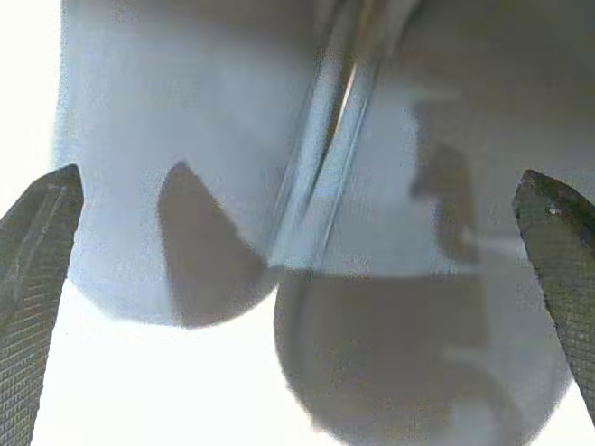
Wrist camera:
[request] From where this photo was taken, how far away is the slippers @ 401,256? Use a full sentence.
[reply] Looking through the camera, the slippers @ 401,256 are about 18.2 centimeters away.
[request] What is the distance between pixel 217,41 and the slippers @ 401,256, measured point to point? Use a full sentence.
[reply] Going straight from pixel 217,41 to the slippers @ 401,256 covers 8.5 centimeters.
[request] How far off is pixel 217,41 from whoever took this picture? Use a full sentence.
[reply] The camera depth at pixel 217,41 is 16.4 centimeters.
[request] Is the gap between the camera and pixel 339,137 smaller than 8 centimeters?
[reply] Nope
